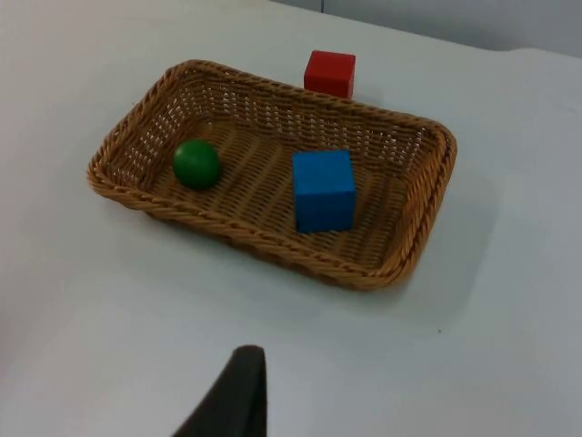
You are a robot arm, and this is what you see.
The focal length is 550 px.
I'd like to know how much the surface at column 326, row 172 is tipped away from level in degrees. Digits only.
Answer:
1
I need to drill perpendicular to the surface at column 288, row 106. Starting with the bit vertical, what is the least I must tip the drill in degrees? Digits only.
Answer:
77
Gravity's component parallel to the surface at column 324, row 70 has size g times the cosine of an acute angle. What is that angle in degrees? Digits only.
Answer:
86
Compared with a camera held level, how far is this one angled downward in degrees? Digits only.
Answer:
49
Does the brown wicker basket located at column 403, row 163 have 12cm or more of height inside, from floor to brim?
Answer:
no
